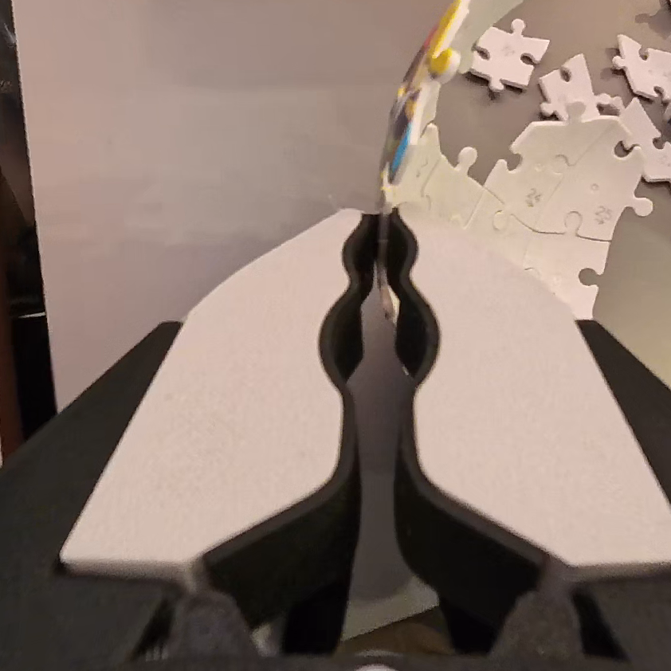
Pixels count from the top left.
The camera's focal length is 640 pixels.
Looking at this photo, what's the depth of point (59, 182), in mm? Looks like 189 millimeters.
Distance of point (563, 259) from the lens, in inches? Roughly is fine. Roughly 8 inches.
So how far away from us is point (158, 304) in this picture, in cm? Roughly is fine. 19 centimeters.
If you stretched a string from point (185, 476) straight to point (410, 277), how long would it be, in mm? Just about 47 millimeters.
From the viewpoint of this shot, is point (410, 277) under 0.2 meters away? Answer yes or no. Yes.
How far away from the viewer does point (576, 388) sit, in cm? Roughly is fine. The camera is 8 centimeters from point (576, 388).
